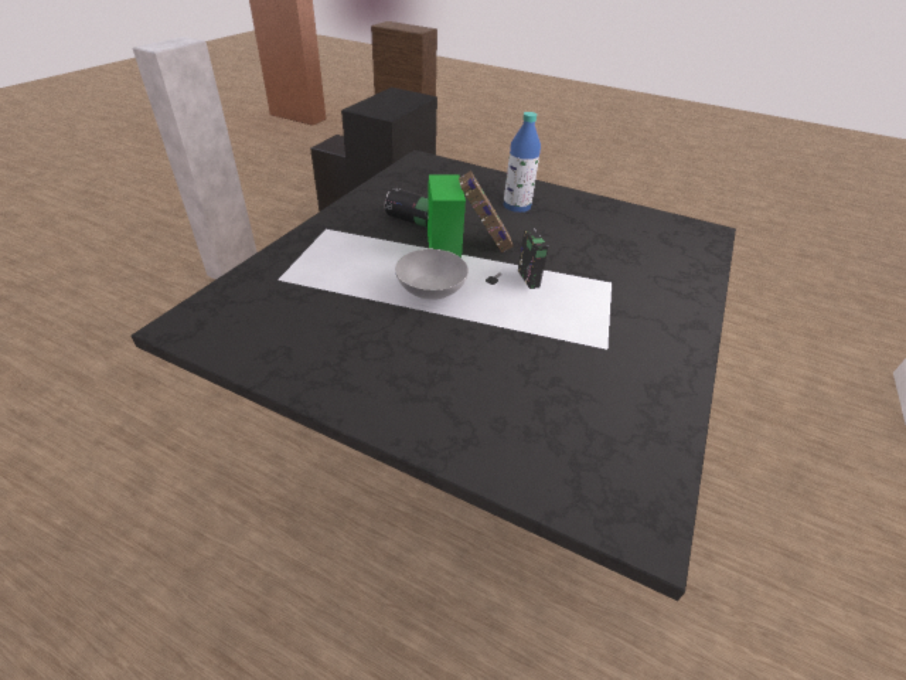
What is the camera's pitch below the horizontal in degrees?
42°
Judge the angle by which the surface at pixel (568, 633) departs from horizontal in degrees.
0°
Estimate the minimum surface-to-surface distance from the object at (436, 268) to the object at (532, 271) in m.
0.121 m
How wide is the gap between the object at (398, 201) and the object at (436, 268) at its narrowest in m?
0.142 m
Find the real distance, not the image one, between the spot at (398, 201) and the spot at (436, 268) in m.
0.227 m
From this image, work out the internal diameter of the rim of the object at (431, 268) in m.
0.137 m
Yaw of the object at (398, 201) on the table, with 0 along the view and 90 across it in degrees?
64°
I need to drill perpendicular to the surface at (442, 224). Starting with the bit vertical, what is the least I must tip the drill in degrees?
90°
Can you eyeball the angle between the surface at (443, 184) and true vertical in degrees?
90°
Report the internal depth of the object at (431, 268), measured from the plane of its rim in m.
0.043 m
